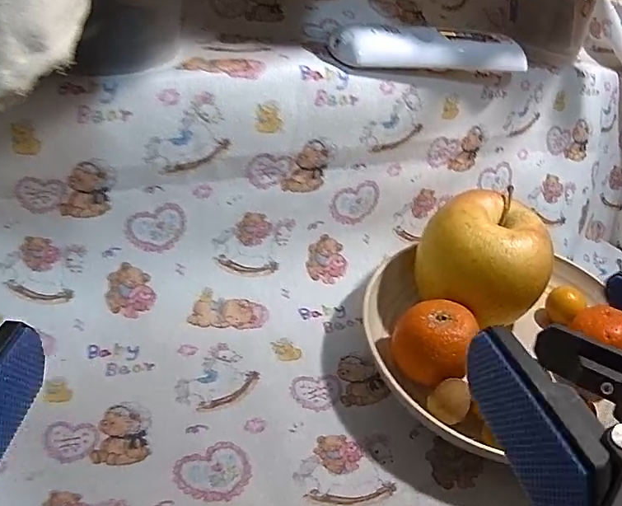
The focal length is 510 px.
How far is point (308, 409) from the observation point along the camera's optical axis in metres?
0.260

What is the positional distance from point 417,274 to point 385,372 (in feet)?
0.267

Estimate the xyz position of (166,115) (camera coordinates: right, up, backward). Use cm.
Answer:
(-7.5, 7.1, -24.8)

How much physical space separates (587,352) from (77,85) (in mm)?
260

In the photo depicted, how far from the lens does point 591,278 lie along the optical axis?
333 mm

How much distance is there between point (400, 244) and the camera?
375 millimetres

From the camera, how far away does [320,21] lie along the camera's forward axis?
13.49 inches

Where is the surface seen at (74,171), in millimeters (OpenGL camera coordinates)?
(-125, 41, -245)

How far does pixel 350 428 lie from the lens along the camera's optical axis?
9.96 inches

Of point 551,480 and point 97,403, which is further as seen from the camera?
point 97,403

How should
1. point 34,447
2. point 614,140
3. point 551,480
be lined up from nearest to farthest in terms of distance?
point 551,480 < point 34,447 < point 614,140

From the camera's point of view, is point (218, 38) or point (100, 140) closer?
point (100, 140)

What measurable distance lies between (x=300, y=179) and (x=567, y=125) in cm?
25.0

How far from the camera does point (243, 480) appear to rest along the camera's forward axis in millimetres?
220

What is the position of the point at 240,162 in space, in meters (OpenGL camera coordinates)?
(-0.040, 0.052, -0.286)

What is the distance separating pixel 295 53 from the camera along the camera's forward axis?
0.290 meters

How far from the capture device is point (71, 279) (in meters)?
0.280

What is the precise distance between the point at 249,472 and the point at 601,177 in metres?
0.426

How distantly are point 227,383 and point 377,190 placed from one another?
6.43 inches

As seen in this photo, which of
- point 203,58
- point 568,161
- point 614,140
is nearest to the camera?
point 203,58

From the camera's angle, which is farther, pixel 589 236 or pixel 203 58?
pixel 589 236

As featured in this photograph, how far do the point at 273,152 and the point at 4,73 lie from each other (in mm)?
184

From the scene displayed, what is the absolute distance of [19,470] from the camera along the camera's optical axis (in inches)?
7.78
